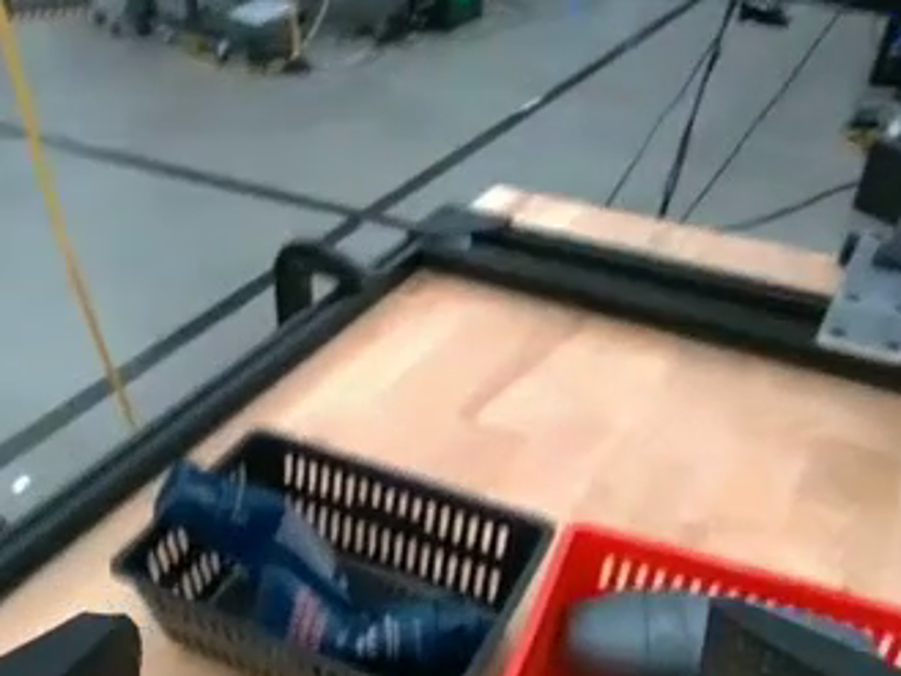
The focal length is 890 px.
[request] From the jaws, how far left or right is the black basket @ <428, 543> (centimeters)?
[reply] right: 3 cm
[request] What depth does the camera see the black basket @ <428, 543> at (centimeters)?
[reply] 41 cm
